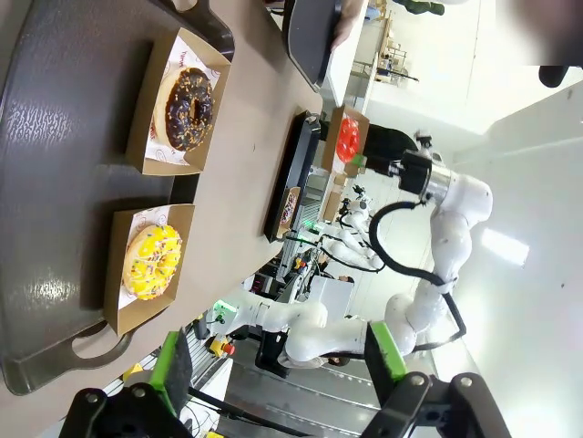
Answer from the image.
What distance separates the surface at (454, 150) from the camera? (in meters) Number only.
4.362

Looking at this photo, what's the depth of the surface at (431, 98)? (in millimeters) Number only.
3902

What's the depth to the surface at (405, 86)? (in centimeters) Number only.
398.4

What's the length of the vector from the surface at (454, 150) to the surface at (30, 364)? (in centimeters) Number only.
510.7

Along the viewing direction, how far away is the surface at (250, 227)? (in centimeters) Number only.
83.3

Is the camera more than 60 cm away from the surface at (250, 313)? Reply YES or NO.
YES

